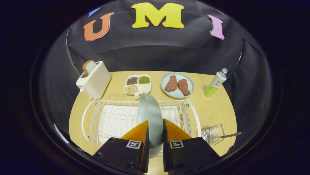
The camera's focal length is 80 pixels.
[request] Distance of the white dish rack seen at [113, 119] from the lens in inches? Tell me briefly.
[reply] Somewhere near 12.3 inches.
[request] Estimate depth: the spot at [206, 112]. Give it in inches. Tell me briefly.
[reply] Depth: 14.0 inches.
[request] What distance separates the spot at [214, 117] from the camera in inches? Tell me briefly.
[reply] 13.1 inches or so.
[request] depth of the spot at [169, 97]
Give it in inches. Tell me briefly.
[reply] I'd say 16.7 inches.
